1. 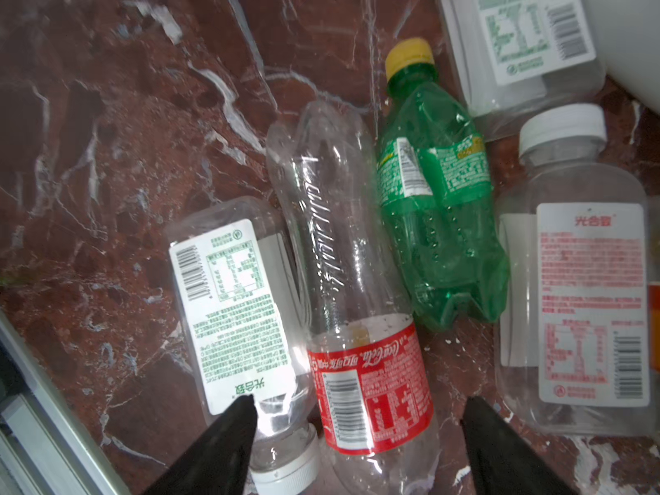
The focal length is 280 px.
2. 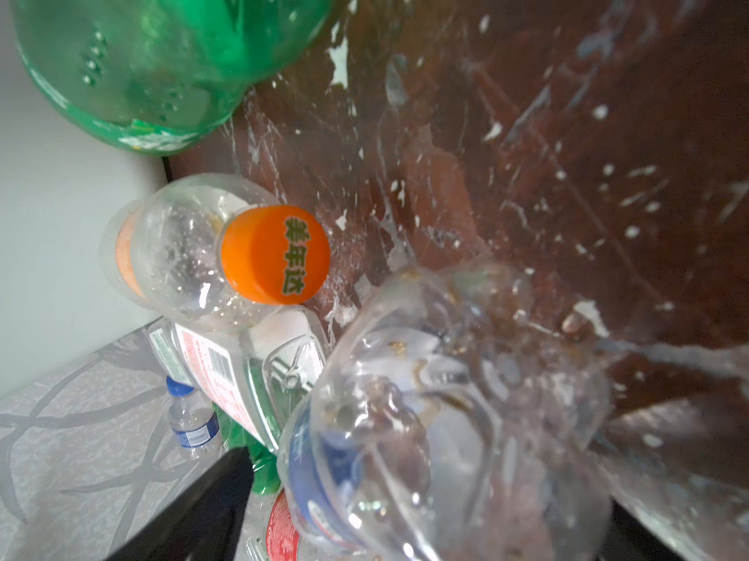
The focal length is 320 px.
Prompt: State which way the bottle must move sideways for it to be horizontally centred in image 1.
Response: left

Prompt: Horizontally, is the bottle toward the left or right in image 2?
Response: left

